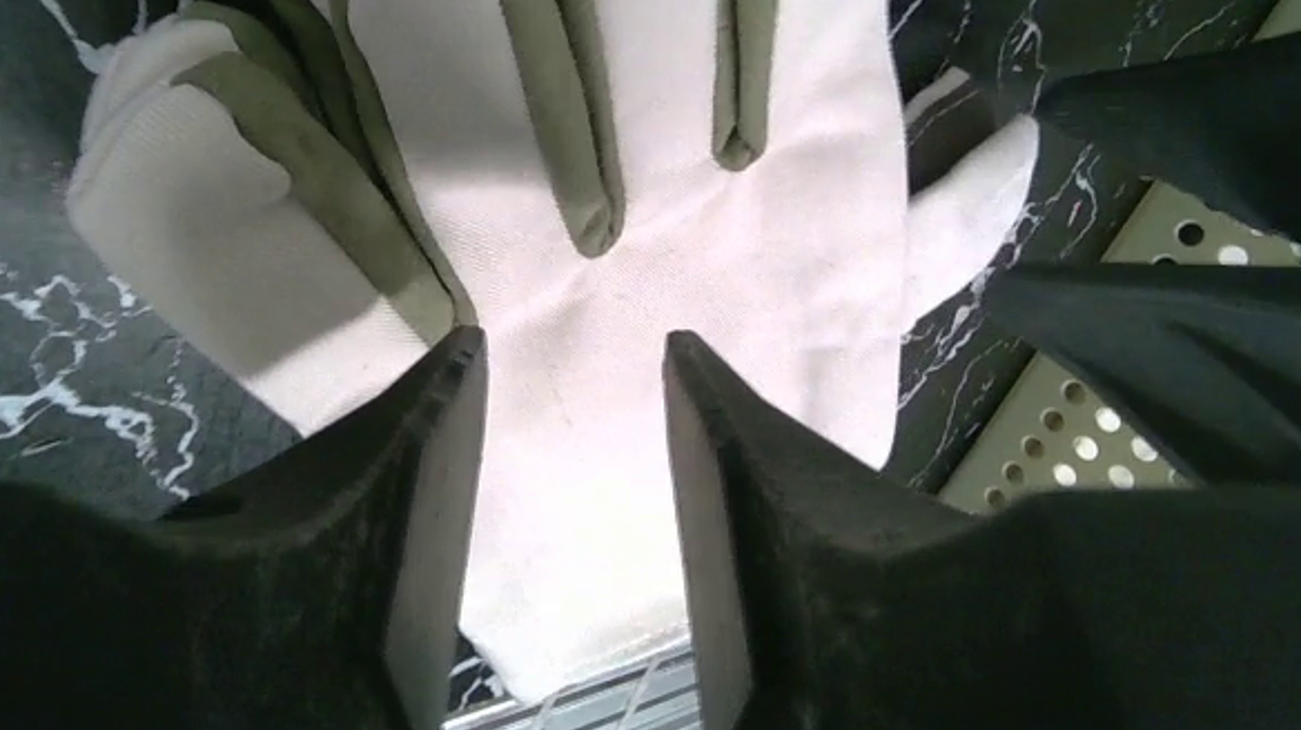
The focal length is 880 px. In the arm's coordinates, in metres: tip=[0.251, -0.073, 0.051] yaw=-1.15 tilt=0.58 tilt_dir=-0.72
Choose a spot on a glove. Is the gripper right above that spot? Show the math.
Glove: at (587, 168)
Spot straight below the gripper: (521, 283)
Offset right in the image ≈ 0.012 m
Offset up in the image ≈ 0.023 m
Image right, in the arm's axes = (cos(yaw), sin(yaw)) = (cos(-1.15), sin(-1.15)) = (0.408, -0.913)
Image up, in the arm's axes = (-sin(yaw), cos(yaw)) = (0.913, 0.408)
Move = offset right · image right + offset up · image up = 0.012 · (0.408, -0.913) + 0.023 · (0.913, 0.408) = (0.026, -0.002) m
Target = tip + move = (0.251, -0.073) + (0.026, -0.002) = (0.277, -0.075) m
Distance to move = √(0.026² + (-0.002)²) = 0.026 m
Lined up (within 0.02 m)? 0.026 ≥ 0.02, so no
